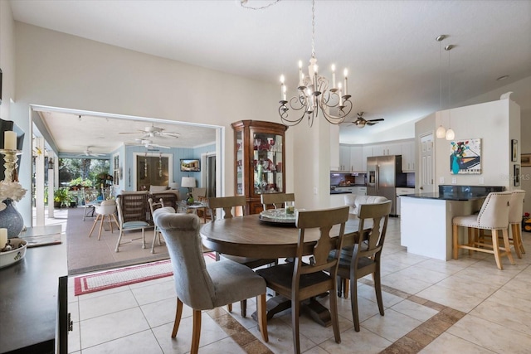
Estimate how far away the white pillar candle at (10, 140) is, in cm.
152.9
